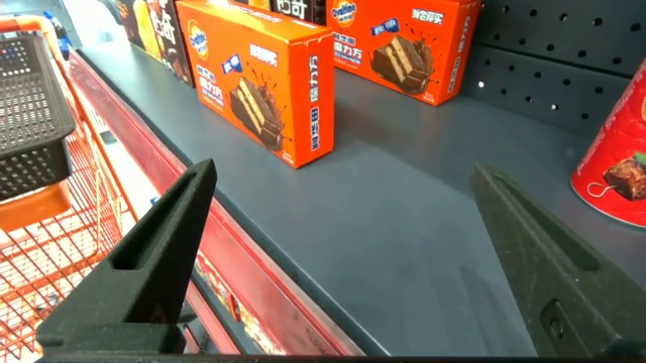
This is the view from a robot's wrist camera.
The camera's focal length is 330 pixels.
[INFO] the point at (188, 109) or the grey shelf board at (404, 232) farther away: point at (188, 109)
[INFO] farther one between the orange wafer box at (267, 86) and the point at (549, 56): point at (549, 56)
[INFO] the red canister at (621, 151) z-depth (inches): 8
